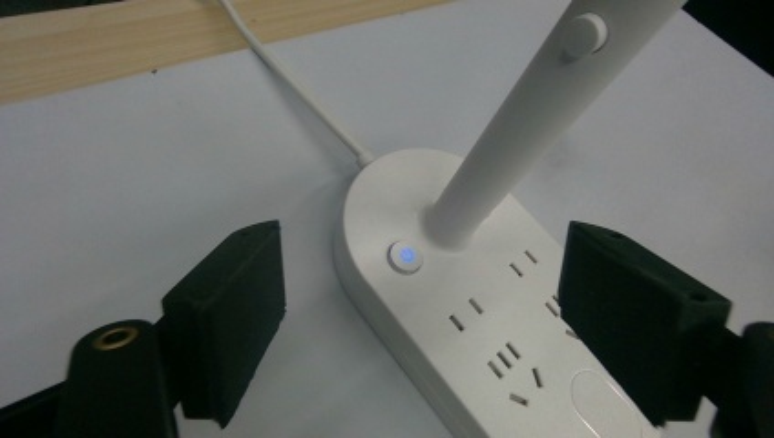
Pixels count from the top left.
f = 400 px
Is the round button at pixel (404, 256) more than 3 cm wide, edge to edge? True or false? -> false
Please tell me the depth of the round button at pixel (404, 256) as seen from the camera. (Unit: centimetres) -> Depth: 17.6 cm.
